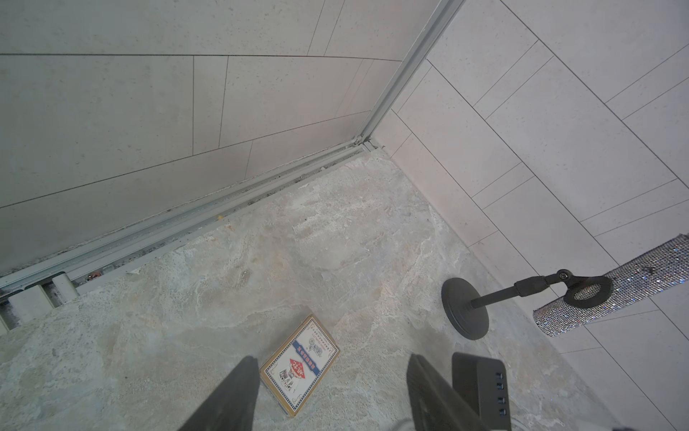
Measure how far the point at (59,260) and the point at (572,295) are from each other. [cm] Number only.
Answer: 62.0
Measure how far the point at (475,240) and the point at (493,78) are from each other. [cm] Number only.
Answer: 33.3
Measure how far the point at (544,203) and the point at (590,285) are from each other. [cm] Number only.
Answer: 25.7
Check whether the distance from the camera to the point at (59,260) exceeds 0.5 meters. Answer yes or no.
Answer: No
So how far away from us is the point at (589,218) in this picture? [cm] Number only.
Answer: 48.1
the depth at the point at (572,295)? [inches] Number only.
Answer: 13.1
